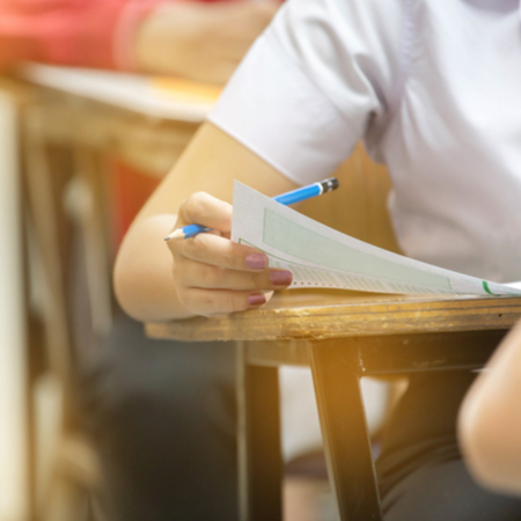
Q1. How wide is the blue pencil @ (280, 198) from the gripper's point of view in mm?
A1. roughly 7 mm

Q2. How far away does the exam paper @ (350, 256) sit from the point where this was shot in mm?
A2. roughly 752 mm

